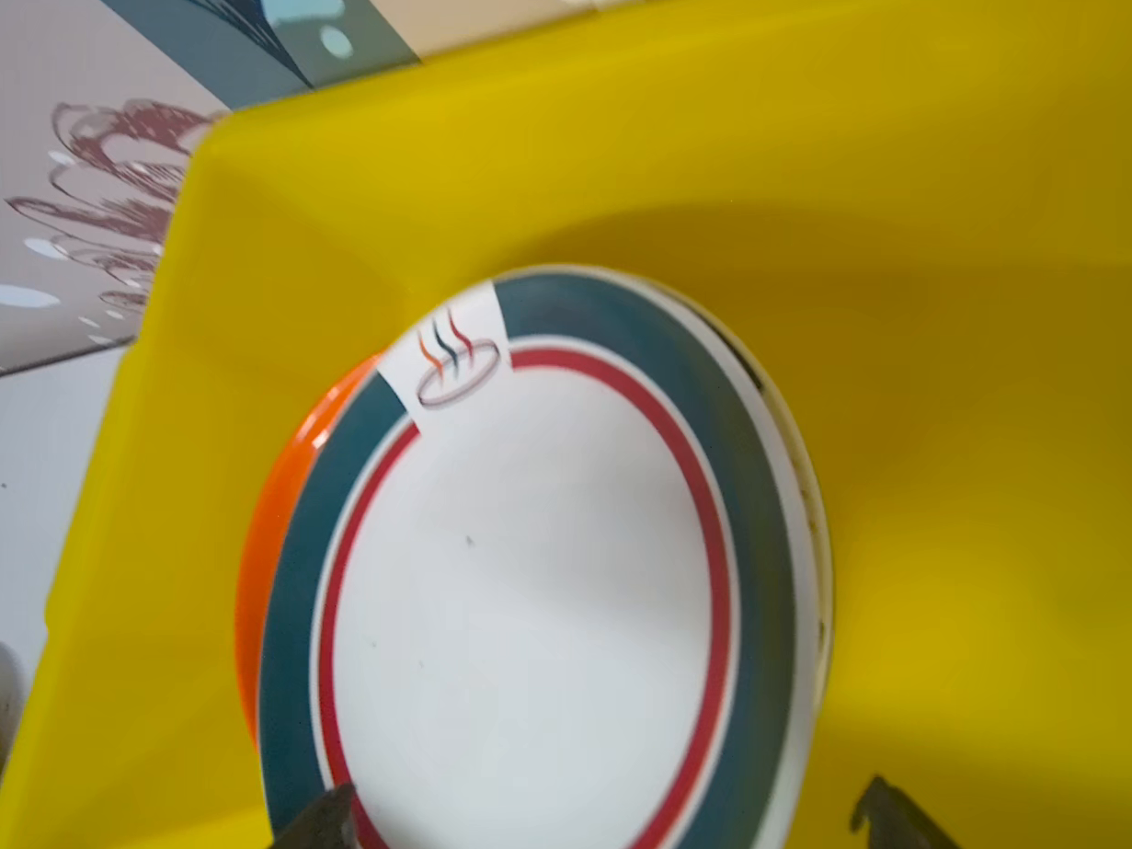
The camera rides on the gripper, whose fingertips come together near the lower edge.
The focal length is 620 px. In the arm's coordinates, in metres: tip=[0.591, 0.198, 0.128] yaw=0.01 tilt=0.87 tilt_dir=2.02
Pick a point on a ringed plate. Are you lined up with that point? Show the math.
Ringed plate: pixel (535, 613)
Where the gripper would land if it went straight down: (692, 787)
Offset right in the image ≈ -0.047 m
Offset up in the image ≈ 0.035 m
Image right, in the arm's axes = (cos(yaw), sin(yaw)) = (cos(0.01), sin(0.01)) = (1.000, 0.010)
Image up, in the arm's axes = (-sin(yaw), cos(yaw)) = (-0.010, 1.000)
Move = offset right * image right + offset up * image up = -0.047 * (1.000, 0.010) + 0.035 * (-0.010, 1.000) = (-0.047, 0.035) m
Target = tip + move = (0.591, 0.198) + (-0.047, 0.035) = (0.544, 0.233) m
Length of the move = sqrt((-0.047)^2 + 0.035^2) = 0.059 m
Lined up (within 0.02 m)? 0.059 >= 0.02, so no
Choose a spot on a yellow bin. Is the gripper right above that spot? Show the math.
Yellow bin: pixel (1071, 401)
Where the gripper would land if it went straight down: (692, 787)
Offset right in the image ≈ 0.088 m
Offset up in the image ≈ 0.087 m
Image right, in the arm's axes = (cos(yaw), sin(yaw)) = (cos(0.01), sin(0.01)) = (1.000, 0.010)
Image up, in the arm's axes = (-sin(yaw), cos(yaw)) = (-0.010, 1.000)
Move = offset right * image right + offset up * image up = 0.088 * (1.000, 0.010) + 0.087 * (-0.010, 1.000) = (0.087, 0.088) m
Target = tip + move = (0.591, 0.198) + (0.087, 0.088) = (0.678, 0.286) m
Length of the move = sqrt(0.087^2 + 0.088^2) = 0.124 m
Lined up (within 0.02 m)? 0.124 >= 0.02, so no
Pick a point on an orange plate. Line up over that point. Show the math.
Orange plate: pixel (268, 536)
Where the gripper would land if it went straight down: (692, 787)
Offset right in the image ≈ -0.153 m
Offset up in the image ≈ 0.063 m
Image right, in the arm's axes = (cos(yaw), sin(yaw)) = (cos(0.01), sin(0.01)) = (1.000, 0.010)
Image up, in the arm's axes = (-sin(yaw), cos(yaw)) = (-0.010, 1.000)
Move = offset right * image right + offset up * image up = -0.153 * (1.000, 0.010) + 0.063 * (-0.010, 1.000) = (-0.154, 0.061) m
Target = tip + move = (0.591, 0.198) + (-0.154, 0.061) = (0.437, 0.259) m
Length of the move = sqrt((-0.154)^2 + 0.061^2) = 0.166 m
Lined up before moving (within 0.02 m)? 0.166 >= 0.02, so no
